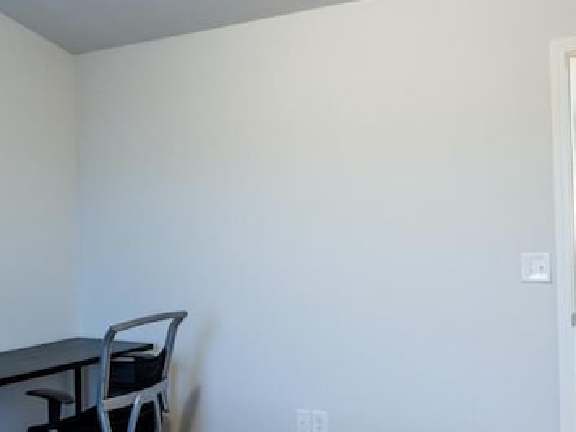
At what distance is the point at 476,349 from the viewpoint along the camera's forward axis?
2.57 meters

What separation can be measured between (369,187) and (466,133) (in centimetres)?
50

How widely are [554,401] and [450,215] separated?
2.85ft

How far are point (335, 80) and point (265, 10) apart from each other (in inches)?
19.5

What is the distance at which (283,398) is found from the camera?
10.0 feet

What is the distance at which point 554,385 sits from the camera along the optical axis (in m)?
2.41

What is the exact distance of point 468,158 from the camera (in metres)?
2.61

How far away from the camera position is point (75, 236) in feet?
12.3

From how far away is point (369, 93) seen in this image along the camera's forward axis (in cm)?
284

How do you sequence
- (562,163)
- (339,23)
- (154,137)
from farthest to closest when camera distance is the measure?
(154,137) > (339,23) > (562,163)

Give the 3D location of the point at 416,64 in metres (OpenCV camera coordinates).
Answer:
(0.57, -0.68, 2.73)

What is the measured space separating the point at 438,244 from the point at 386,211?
0.28 meters

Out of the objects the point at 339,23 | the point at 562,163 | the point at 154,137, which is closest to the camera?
the point at 562,163

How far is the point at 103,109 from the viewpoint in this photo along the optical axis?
3.68 metres

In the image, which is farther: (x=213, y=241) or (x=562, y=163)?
(x=213, y=241)

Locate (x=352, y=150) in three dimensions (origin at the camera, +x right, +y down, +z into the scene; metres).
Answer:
(0.31, -0.31, 2.88)

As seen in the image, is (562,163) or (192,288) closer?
(562,163)

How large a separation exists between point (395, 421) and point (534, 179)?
1.23 meters

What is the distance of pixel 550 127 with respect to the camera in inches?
95.8

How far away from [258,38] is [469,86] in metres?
1.12

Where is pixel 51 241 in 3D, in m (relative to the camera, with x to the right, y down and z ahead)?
(-1.32, 0.14, 3.60)

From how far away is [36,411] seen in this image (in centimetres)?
350
